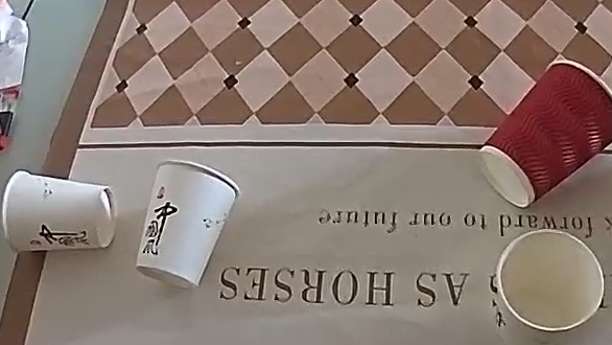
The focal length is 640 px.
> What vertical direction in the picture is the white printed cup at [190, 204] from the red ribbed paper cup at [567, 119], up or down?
down
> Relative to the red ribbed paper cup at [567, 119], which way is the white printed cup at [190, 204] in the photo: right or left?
left
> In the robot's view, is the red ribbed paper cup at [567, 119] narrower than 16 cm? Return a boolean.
True
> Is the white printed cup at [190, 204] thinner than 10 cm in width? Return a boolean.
True
